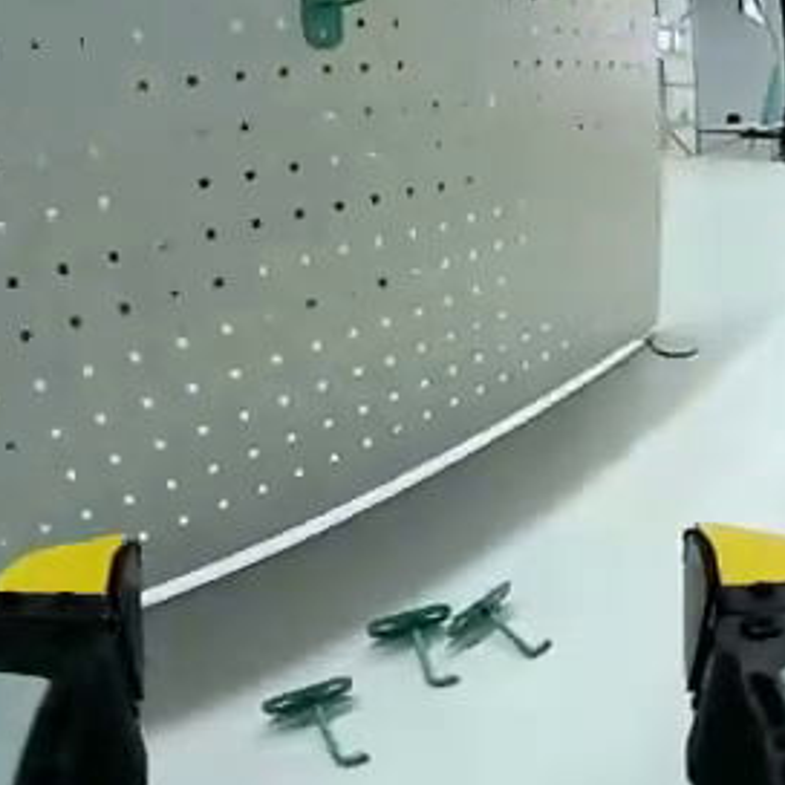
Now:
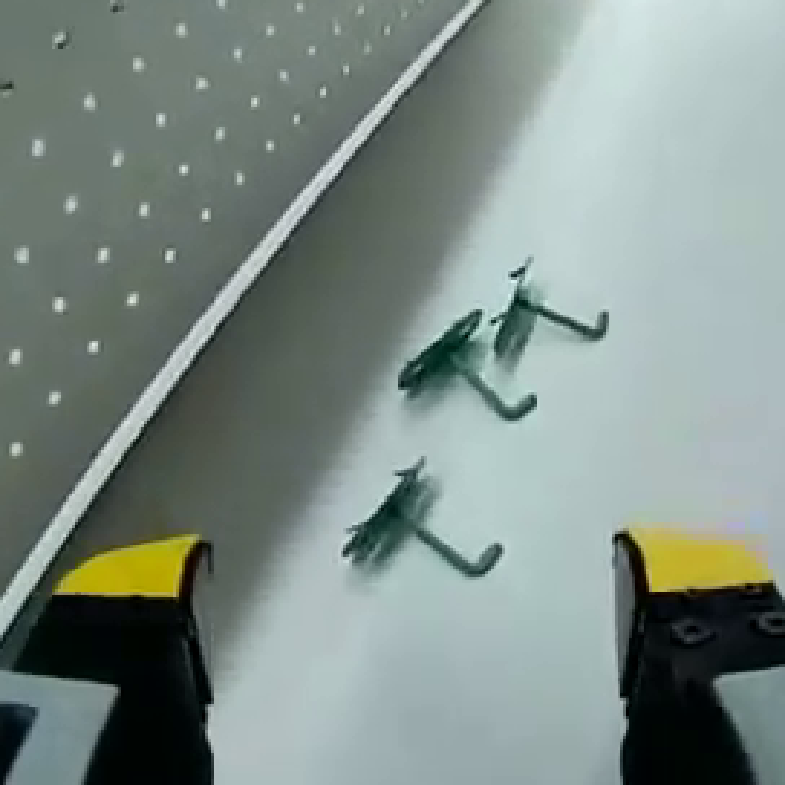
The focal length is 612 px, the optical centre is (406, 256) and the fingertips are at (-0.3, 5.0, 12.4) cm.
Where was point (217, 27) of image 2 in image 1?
[343, 307]
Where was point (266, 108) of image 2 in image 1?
[367, 380]
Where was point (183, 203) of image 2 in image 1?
[274, 425]
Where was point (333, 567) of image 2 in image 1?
[257, 716]
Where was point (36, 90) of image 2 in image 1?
[194, 306]
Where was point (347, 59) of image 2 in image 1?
[453, 365]
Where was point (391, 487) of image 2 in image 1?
[314, 683]
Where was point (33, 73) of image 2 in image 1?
[194, 294]
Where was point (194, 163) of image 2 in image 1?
[294, 399]
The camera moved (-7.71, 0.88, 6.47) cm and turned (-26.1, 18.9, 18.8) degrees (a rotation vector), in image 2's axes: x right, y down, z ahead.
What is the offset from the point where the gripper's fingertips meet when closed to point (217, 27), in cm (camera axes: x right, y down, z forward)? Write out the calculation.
Match in image 1: (343, 307)
Lens distortion: too large to triangulate
Estimated depth ≈ 23.6 cm
Right of the camera ≈ -8.0 cm
Down from the camera ≈ -9.6 cm
From the fingertips = (right, down, depth) − fingertips = (-8.0, -9.6, 23.6) − (-0.3, 5.0, 12.4) = (-7.7, -14.6, 11.2) cm
Between the fingers? no
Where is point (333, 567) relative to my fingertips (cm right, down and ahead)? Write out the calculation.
Match in image 1: (257, 716)
Lens distortion: too large to triangulate
Estimated depth ≈ 19.3 cm
Right of the camera ≈ -2.6 cm
Down from the camera ≈ 10.8 cm
From the fingertips = (right, down, depth) − fingertips = (-2.6, 10.8, 19.3) − (-0.3, 5.0, 12.4) = (-2.3, 5.8, 6.9) cm
Between the fingers? no
